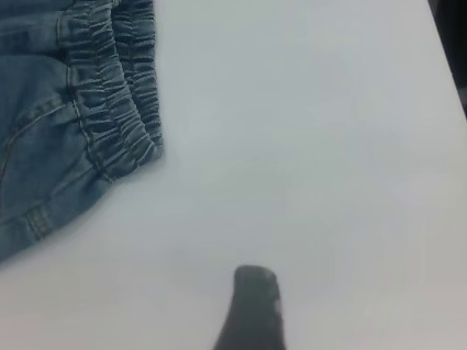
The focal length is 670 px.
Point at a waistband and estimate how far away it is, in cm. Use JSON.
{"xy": [114, 61], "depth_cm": 50.5}
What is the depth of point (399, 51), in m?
0.524
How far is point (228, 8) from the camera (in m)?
0.559
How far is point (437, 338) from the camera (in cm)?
40.9
